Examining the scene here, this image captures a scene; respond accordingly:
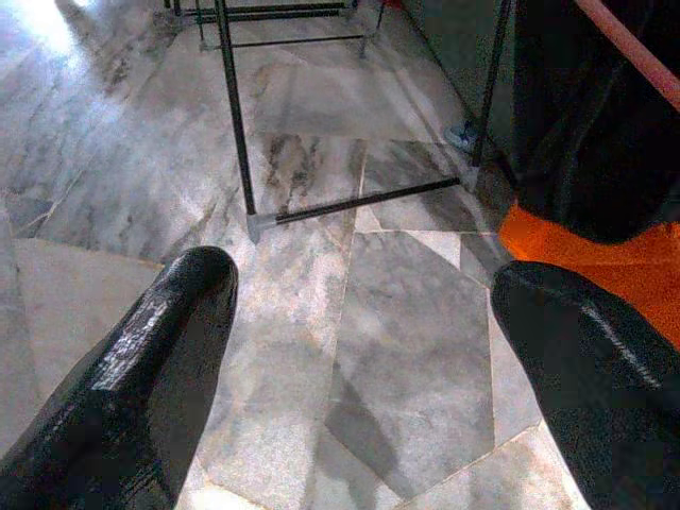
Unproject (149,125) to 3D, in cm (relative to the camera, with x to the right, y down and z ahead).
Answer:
(-45.5, -30.6, 100.7)

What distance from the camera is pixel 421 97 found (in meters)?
1.24

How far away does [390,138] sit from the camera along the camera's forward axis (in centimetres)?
112.4

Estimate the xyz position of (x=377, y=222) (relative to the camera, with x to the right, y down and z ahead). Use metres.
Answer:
(0.077, -0.076, 0.973)

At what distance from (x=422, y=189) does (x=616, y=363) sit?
99.1cm

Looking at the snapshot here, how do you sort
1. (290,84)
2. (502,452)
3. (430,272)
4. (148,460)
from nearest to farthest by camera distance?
(148,460) → (502,452) → (430,272) → (290,84)

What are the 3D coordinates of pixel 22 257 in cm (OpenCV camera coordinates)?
(-59.6, 0.2, 79.8)

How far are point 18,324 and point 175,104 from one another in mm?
603

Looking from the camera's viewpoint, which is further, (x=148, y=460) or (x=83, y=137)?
(x=83, y=137)

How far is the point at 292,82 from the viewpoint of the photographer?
1.18m

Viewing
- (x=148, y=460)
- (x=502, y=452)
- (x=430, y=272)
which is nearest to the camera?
(x=148, y=460)

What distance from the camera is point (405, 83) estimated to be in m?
1.26

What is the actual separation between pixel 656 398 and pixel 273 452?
2.355 feet

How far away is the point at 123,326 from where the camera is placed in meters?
0.07

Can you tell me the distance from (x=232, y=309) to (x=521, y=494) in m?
0.81

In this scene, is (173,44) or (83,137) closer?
(83,137)

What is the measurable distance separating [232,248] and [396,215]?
375mm

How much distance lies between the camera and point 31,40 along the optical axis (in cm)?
108.7

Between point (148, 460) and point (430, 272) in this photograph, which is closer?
point (148, 460)

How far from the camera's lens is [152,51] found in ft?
3.77

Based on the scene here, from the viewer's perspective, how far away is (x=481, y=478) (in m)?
0.73

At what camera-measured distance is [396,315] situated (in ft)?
2.83

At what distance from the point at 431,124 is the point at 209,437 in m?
0.93
